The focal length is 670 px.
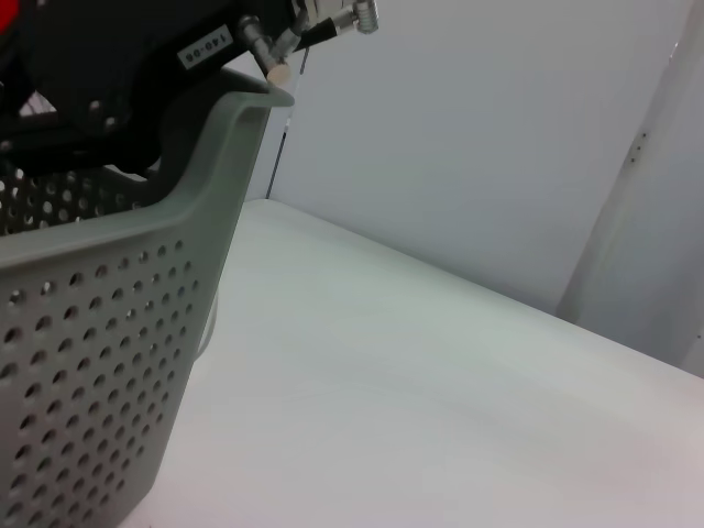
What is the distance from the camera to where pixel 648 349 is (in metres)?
0.795

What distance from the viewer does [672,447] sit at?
1.752ft

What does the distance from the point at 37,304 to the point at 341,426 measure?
0.270 meters

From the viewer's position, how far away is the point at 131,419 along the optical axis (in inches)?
9.75

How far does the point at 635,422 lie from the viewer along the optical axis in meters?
0.556

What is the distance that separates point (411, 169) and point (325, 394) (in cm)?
42.1

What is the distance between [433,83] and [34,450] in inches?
26.05

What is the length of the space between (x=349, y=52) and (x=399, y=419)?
495 mm

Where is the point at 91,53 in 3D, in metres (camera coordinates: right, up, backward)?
(-0.086, 0.073, -0.231)

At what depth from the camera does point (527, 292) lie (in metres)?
0.797

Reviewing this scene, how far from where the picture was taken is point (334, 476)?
1.201 feet

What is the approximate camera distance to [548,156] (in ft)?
2.476

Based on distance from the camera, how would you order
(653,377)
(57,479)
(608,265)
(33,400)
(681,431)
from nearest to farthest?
(33,400), (57,479), (681,431), (653,377), (608,265)

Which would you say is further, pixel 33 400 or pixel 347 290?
pixel 347 290

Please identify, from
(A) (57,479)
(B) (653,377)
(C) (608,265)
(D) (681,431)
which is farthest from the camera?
(C) (608,265)

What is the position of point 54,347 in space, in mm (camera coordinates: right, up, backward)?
(-79, -22, -185)

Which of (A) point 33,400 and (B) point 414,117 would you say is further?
(B) point 414,117

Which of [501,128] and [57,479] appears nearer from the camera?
[57,479]

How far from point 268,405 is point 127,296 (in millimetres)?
214

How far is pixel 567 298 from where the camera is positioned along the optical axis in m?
0.799

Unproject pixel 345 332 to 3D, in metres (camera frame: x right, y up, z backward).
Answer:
(0.001, -0.053, -0.545)

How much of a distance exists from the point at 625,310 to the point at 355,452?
51.4 cm

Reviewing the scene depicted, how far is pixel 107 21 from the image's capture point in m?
0.226
